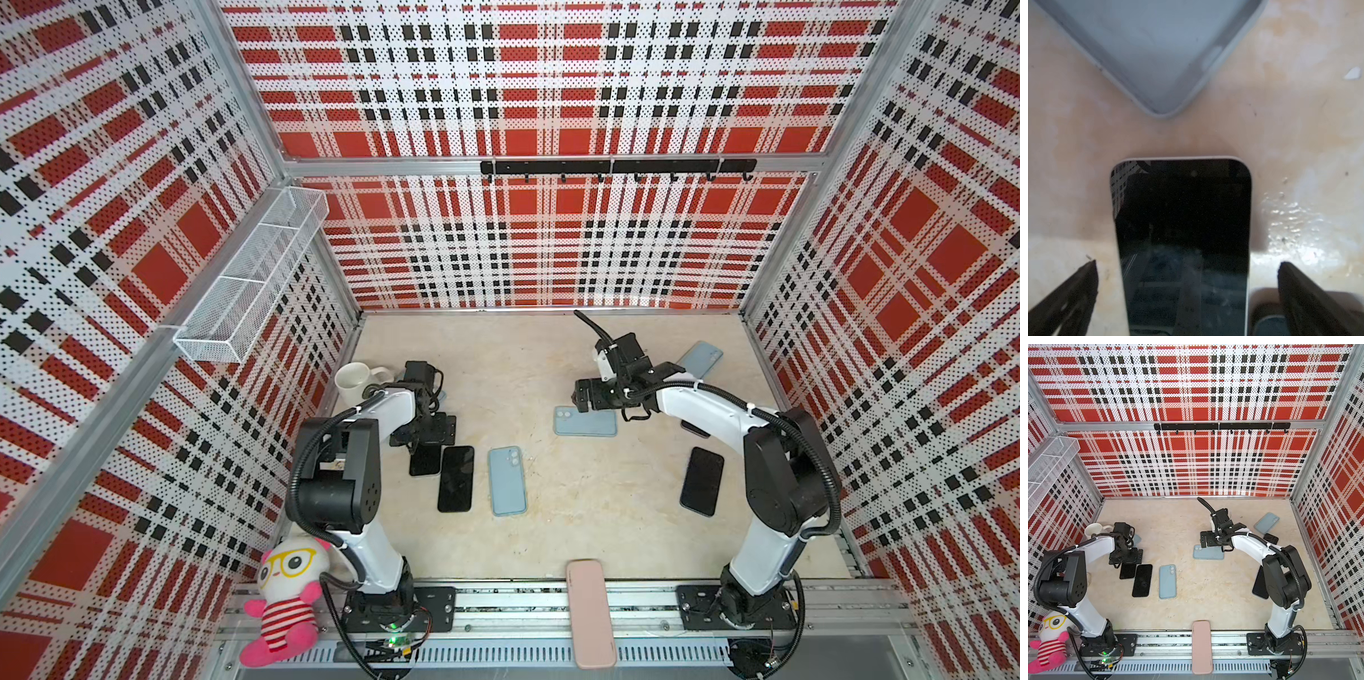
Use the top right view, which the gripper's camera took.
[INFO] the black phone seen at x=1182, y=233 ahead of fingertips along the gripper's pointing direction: 1.8 centimetres
